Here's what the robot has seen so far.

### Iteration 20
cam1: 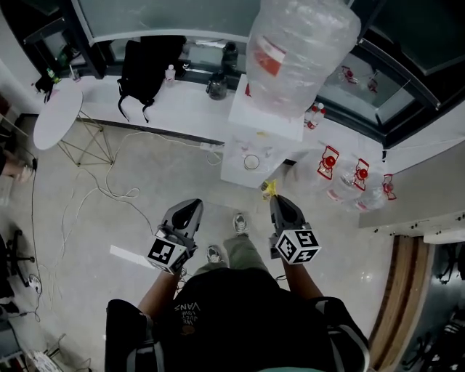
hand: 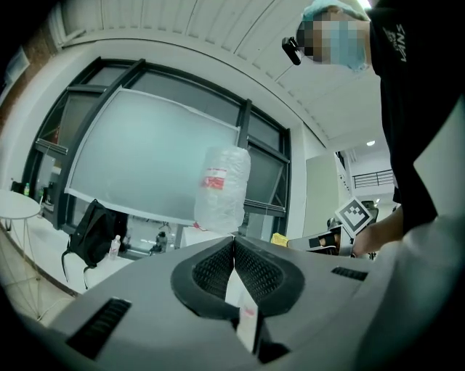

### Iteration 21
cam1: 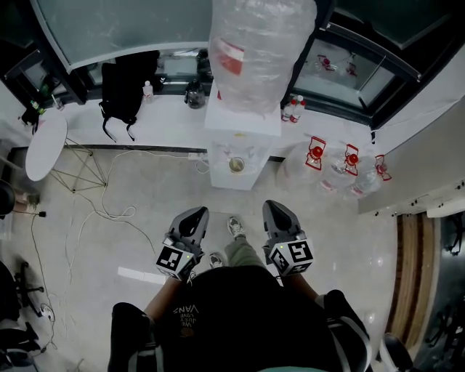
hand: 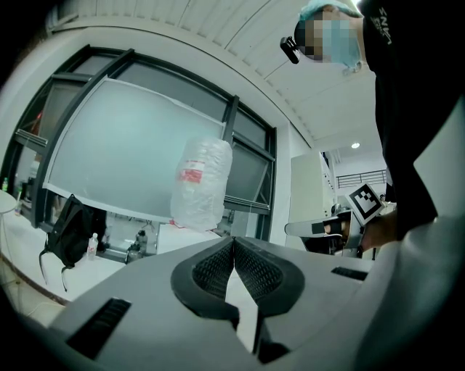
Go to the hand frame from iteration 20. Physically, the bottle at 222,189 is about 0.477 m in length.
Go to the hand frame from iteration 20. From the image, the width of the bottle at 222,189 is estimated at 0.265 m.
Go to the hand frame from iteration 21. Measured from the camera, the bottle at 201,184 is 0.472 m away.
